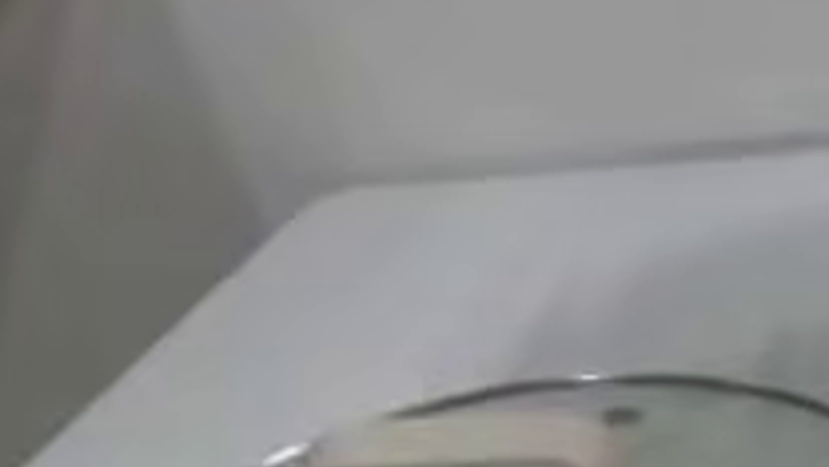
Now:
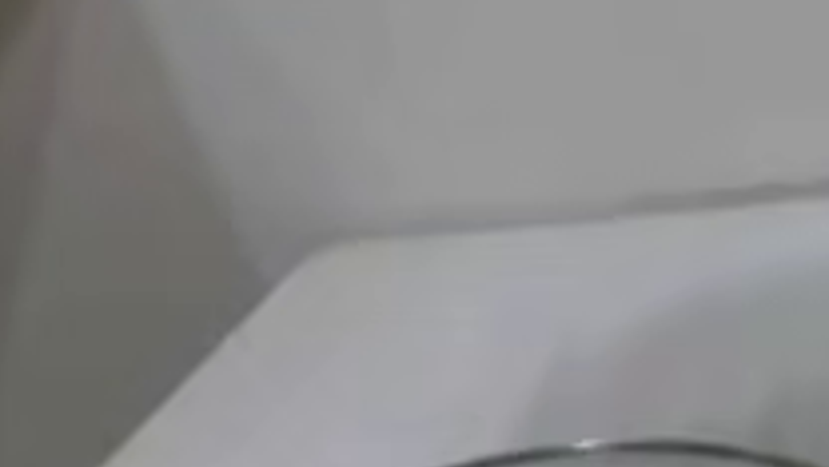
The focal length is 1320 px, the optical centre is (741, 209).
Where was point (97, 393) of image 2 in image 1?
[99, 336]
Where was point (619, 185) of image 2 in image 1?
[625, 133]
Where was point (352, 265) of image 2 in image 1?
[355, 208]
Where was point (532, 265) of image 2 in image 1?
[535, 209]
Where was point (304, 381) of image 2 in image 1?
[304, 316]
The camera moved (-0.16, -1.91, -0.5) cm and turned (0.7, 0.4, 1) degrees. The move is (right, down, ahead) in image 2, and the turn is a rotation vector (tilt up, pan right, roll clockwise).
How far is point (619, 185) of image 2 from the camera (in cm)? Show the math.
In image 1: (625, 133)
Lens distortion: small
With the camera's turn undone = (625, 133) rotated by (-0.7, -0.4, -1) degrees = (615, 151)
Parallax in y = 151 - 185 = -34 px
Pixels from centre = 151 - 209 = -58 px
Depth = (focal length * move down - pixels from centre * move ahead) / parallax = (1320 * (-1.91) - (-58) * (-0.5)) / (-34) = (-2521.2 - 29) / (-34) = -2550.2 / (-34) = 75.0 cm
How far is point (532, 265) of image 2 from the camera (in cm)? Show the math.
In image 1: (535, 209)
Lens distortion: small
With the camera's turn undone = (535, 209) rotated by (-0.7, -0.4, -1) degrees = (526, 229)
Parallax in y = 229 - 265 = -36 px
Pixels from centre = 229 - 209 = 20 px
Depth = (focal length * move down - pixels from centre * move ahead) / parallax = (1320 * (-1.91) - 20 * (-0.5)) / (-36) = (-2521.2 - (-10)) / (-36) = -2511.2 / (-36) = 69.8 cm
